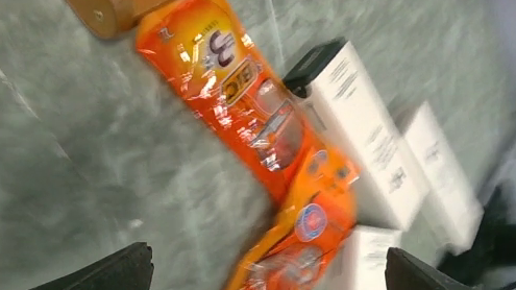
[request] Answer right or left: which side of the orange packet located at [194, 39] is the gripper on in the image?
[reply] right
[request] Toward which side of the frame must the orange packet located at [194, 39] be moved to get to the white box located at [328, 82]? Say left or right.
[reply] right
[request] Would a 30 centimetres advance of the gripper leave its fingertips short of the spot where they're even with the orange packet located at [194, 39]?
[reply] No
